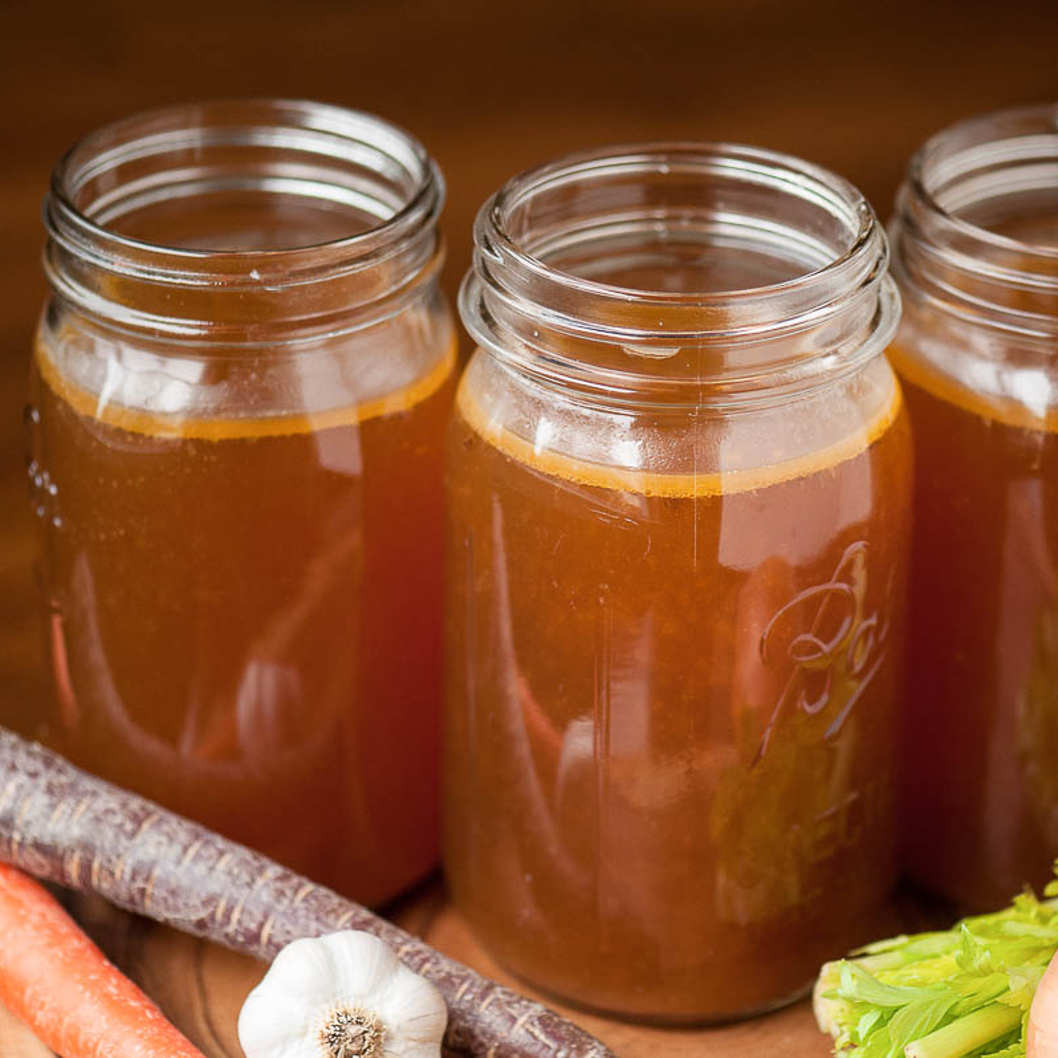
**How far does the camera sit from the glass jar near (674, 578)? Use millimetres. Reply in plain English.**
Looking through the camera, the glass jar near (674, 578) is about 600 millimetres away.

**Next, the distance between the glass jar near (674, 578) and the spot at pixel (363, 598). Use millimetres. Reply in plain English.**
Straight-line distance, the glass jar near (674, 578) to the spot at pixel (363, 598): 90 millimetres.

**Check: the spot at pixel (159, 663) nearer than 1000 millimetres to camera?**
Yes

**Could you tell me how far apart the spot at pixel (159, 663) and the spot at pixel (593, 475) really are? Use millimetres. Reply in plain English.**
The distance of the spot at pixel (159, 663) from the spot at pixel (593, 475) is about 118 millimetres.

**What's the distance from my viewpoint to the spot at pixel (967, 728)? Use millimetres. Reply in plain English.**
Along the camera's viewing axis, the spot at pixel (967, 728) is 675 millimetres out.

